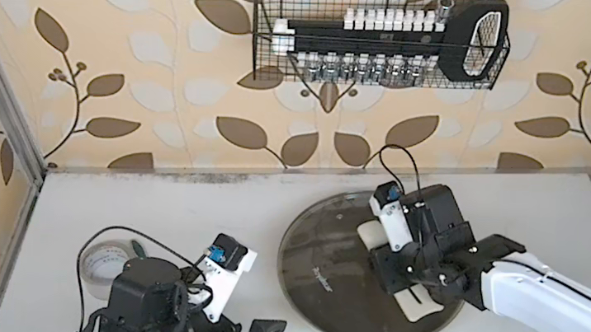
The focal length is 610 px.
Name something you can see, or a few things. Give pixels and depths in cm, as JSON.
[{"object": "black white tool in basket", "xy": [370, 42], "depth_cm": 84.7}]
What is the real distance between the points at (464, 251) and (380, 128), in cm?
55.1
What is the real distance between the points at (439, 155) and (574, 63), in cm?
29.2
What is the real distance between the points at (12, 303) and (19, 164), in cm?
30.6
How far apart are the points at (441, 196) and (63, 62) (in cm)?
72.3
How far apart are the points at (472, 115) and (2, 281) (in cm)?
93.2
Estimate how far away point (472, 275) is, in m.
0.65
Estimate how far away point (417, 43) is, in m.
0.86
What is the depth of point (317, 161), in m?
1.26
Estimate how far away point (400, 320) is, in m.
0.86
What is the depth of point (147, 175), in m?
1.23
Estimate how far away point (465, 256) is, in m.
0.67
